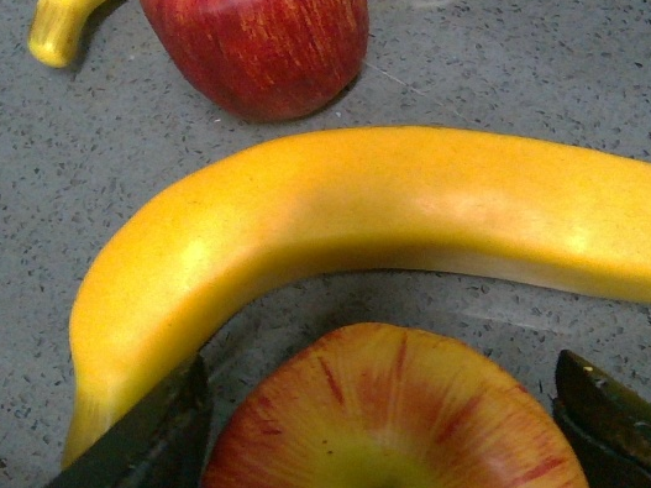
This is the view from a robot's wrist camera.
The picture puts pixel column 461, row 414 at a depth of 7.1 centimetres.
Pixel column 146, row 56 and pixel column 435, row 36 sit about 11.4 centimetres from each other.
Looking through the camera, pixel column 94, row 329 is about 12.5 centimetres away.
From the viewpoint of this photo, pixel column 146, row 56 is 19.9 centimetres away.
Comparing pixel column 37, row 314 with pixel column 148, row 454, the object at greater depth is pixel column 37, row 314.
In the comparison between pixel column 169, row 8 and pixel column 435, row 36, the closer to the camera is pixel column 169, row 8.
